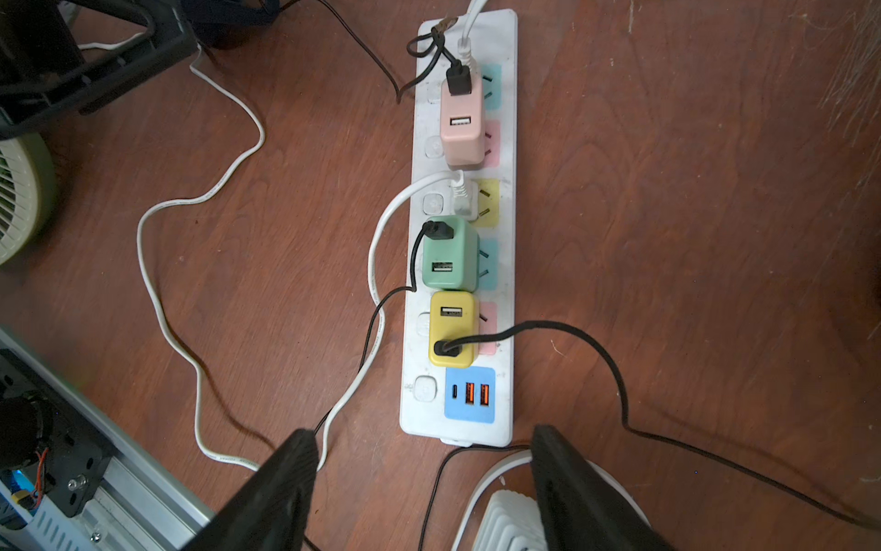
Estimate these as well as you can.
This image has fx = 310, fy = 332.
**Question:** Going from the bottom of the image toward the top, which do you get to later: the power strip or the yellow adapter at column 452, row 328?
**Answer:** The power strip

**Question:** In pixel coordinates with the origin at the top-left and y increasing downward, which has the smaller y value: the power strip or the pink adapter at column 461, row 124?
**Answer:** The pink adapter

**Question:** If the robot's leftward approach in the camera view was meant to end in line with the power strip, which error did it make, overshot or stopped short?
**Answer:** Overshot

